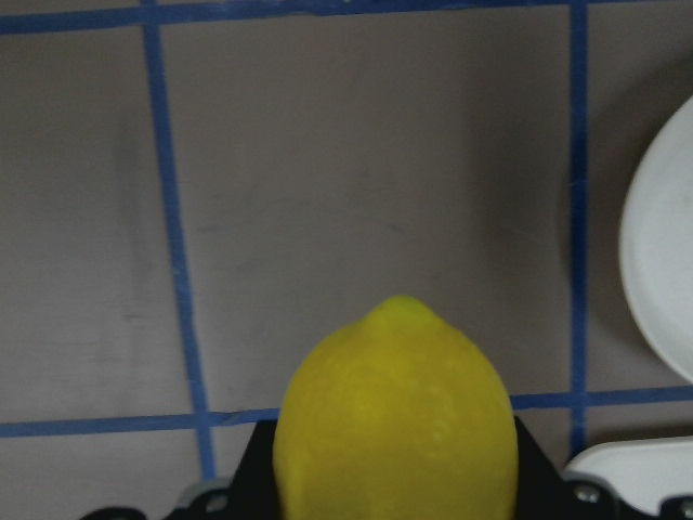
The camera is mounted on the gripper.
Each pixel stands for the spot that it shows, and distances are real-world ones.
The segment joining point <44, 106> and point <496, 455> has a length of 0.295 metres.
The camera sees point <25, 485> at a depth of 0.324 metres.
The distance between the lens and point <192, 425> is 0.317 metres.
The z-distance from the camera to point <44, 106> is 0.283 metres.
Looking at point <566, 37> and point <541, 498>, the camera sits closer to point <541, 498>.
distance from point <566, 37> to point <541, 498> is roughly 0.254 metres
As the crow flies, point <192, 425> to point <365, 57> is 0.245 metres.
